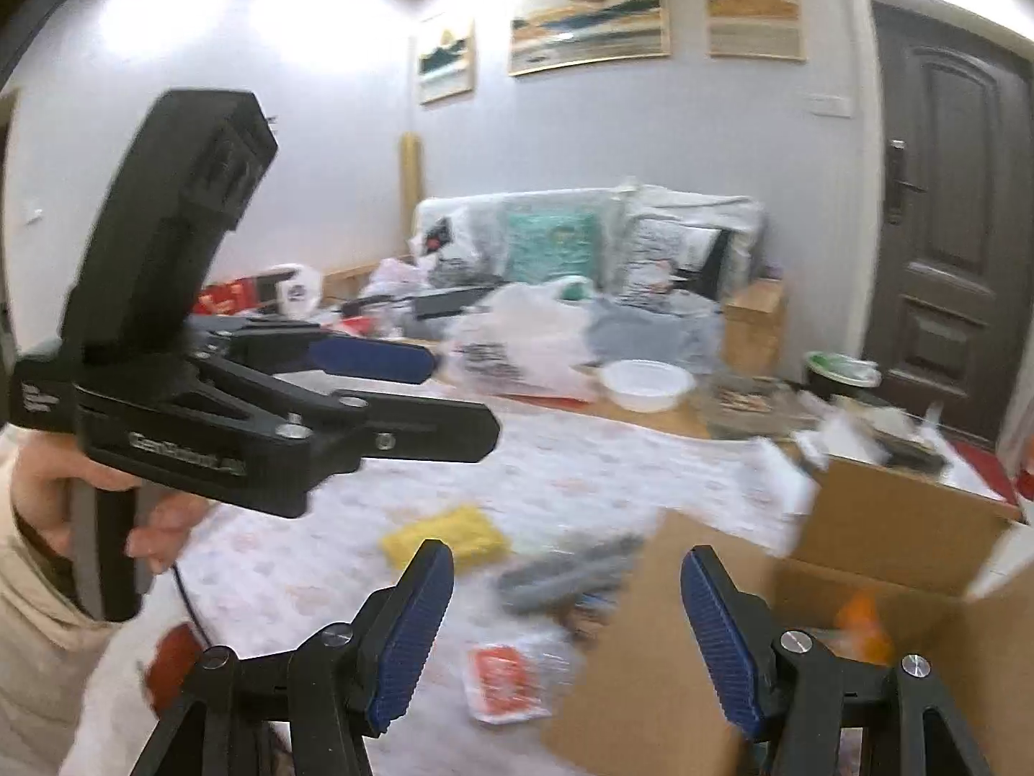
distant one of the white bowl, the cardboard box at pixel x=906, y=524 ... white bowl
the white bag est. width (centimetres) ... 21.9
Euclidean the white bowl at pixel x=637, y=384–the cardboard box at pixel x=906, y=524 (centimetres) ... 49.6
